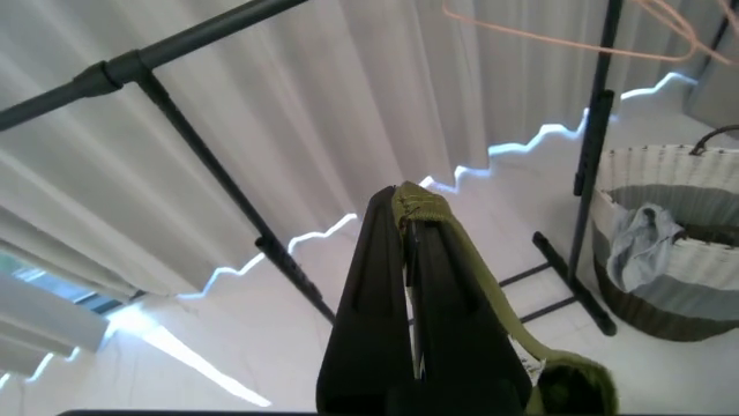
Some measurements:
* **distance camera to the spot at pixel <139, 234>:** 141.3 cm
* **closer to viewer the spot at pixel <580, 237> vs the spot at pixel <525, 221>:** The spot at pixel <580, 237>
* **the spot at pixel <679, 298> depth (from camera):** 89.7 cm
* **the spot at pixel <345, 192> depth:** 158.3 cm
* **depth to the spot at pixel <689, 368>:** 101.5 cm
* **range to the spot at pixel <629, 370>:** 105.1 cm
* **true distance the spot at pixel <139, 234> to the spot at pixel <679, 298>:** 170.5 cm
